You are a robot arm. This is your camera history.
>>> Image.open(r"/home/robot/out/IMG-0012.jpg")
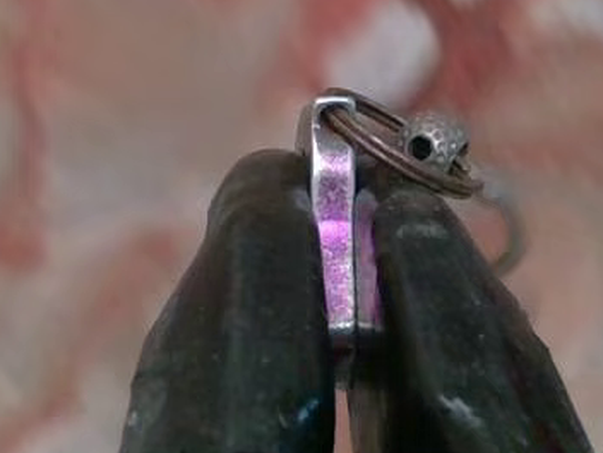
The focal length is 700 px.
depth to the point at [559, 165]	20.4 cm
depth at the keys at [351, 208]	8.4 cm
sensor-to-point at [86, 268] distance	15.8 cm
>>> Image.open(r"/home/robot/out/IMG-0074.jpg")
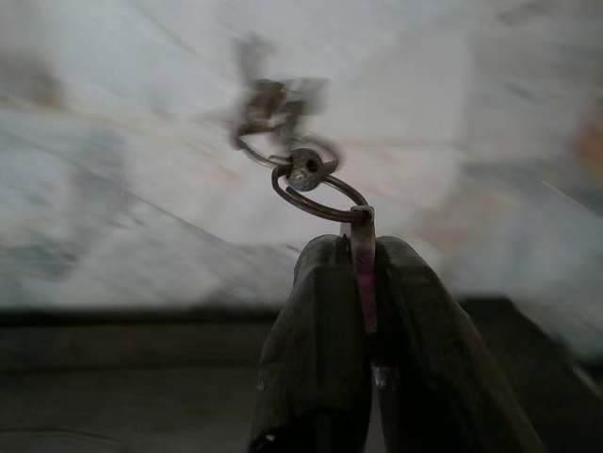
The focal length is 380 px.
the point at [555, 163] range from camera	83.4 cm
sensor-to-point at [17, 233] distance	78.5 cm
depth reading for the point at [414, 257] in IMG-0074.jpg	8.0 cm
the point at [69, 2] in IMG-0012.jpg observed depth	12.3 cm
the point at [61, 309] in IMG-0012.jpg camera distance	16.1 cm
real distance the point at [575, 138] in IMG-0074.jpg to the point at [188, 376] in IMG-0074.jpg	102.4 cm
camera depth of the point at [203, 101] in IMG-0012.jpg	14.6 cm
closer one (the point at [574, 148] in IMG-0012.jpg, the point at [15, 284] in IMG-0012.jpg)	the point at [15, 284] in IMG-0012.jpg
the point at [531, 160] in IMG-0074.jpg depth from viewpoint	83.2 cm
